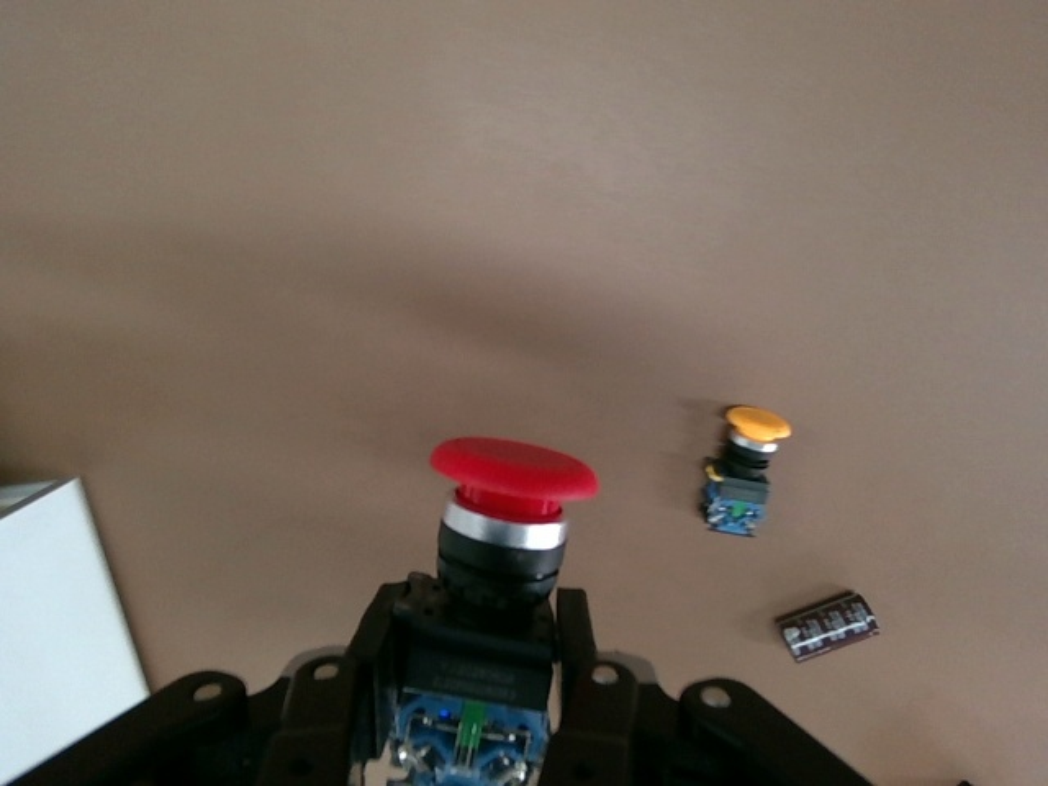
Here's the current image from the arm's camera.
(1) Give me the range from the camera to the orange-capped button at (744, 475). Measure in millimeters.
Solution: 408 mm
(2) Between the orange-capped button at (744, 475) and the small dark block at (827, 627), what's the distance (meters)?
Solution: 0.137 m
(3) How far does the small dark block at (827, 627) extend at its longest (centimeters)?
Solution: 6.3 cm
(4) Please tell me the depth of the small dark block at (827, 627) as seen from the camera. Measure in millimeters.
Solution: 442 mm
